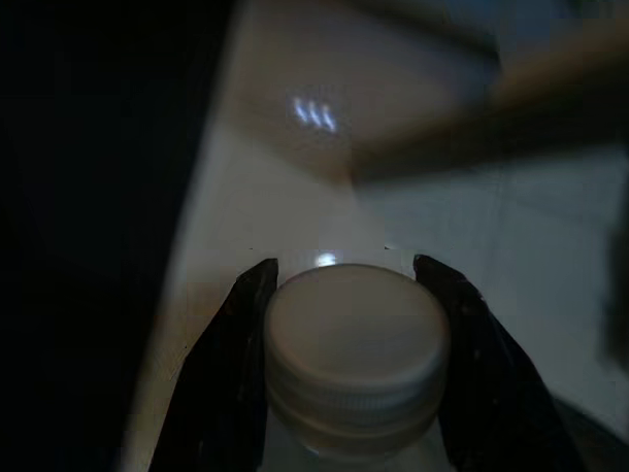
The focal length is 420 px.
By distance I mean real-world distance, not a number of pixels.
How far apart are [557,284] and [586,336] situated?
0.147 m

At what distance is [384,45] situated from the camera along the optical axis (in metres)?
0.768

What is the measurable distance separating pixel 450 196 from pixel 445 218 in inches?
1.72

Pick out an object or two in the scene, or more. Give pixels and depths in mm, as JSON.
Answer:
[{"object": "white-capped bottle", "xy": [354, 346], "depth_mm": 71}]

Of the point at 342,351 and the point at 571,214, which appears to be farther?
the point at 571,214

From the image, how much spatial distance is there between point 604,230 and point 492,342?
3.302 feet

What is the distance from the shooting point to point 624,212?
2.957ft

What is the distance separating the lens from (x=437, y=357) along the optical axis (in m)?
0.071

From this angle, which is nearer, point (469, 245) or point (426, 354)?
point (426, 354)

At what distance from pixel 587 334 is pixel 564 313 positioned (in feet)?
0.283

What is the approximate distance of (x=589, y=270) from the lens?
872mm

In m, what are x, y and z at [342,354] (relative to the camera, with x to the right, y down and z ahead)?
(0.005, 0.020, 0.070)

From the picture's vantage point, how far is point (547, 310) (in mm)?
837

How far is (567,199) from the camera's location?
84.3 centimetres

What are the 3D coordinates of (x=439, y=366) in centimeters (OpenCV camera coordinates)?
(2.1, 2.2, 7.0)

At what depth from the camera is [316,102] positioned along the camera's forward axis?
2.343 ft

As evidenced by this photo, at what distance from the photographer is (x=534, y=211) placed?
0.818 m
